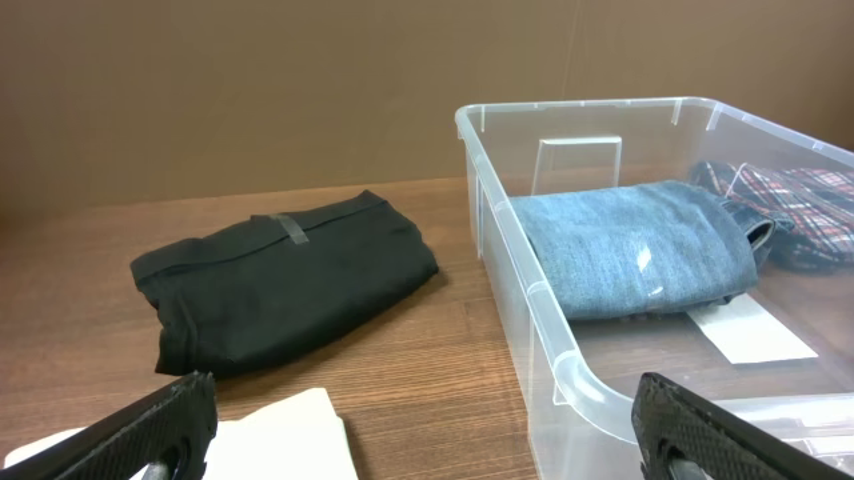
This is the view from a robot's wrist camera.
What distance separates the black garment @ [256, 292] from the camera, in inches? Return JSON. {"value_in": 13.6}
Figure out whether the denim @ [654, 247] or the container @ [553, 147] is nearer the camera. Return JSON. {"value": "denim"}
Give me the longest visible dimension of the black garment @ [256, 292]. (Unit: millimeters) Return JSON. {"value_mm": 222}
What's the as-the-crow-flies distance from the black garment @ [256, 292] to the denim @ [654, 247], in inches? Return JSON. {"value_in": 12.6}
